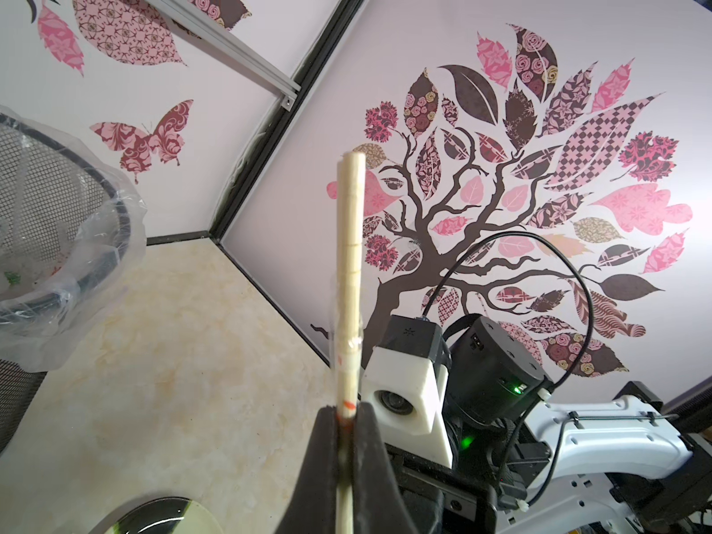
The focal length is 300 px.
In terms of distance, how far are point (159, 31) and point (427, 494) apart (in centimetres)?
62.8

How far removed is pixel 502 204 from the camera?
2.230ft

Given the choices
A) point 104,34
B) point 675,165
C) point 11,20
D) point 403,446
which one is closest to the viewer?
point 403,446

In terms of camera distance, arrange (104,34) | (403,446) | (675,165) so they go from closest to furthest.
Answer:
(403,446) < (104,34) < (675,165)

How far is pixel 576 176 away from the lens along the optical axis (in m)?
0.631

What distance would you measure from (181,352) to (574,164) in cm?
82.8

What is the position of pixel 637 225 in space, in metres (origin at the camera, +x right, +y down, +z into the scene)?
(0.549, -0.077, 0.615)

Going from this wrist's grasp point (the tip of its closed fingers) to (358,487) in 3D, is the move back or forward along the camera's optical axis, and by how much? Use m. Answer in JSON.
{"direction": "back", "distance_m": 0.031}

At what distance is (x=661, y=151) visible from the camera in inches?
22.99

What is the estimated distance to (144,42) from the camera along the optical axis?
1.393 feet

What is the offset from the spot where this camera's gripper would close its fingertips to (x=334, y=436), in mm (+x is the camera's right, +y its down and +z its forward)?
(0, -5, -15)

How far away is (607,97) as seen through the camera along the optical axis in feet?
1.947

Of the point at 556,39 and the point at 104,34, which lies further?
the point at 556,39

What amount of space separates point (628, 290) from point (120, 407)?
91.4 cm

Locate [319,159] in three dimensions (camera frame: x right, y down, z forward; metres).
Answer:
(-0.097, -0.265, 0.772)

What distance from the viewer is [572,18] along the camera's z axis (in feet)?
1.931

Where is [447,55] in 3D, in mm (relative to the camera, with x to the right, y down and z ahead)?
(201, -440, 659)

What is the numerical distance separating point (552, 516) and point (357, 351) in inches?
19.44

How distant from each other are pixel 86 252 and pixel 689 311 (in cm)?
93.8

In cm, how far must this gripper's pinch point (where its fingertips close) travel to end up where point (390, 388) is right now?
5.1

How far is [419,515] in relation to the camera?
0.159 meters

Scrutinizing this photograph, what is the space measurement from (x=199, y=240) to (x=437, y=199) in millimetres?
609

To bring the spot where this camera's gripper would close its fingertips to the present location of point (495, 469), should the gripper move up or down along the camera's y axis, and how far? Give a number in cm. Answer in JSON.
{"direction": "down", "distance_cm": 10.4}

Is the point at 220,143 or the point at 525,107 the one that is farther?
the point at 220,143

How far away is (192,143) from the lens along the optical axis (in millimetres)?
616

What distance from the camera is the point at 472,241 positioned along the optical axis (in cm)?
71.0

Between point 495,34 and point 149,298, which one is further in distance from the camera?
point 495,34
